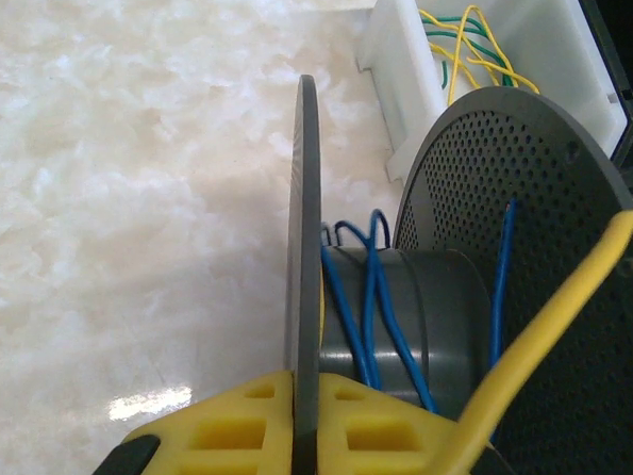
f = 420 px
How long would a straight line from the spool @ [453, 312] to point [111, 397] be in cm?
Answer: 20.3
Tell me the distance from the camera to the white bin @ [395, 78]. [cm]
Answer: 27.2
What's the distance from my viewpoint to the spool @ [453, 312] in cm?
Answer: 13.3
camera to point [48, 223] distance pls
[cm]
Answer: 25.1
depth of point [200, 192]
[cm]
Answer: 27.4
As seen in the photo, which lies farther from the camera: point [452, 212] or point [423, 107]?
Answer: point [423, 107]
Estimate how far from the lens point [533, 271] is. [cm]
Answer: 12.6
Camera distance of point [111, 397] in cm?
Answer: 23.5
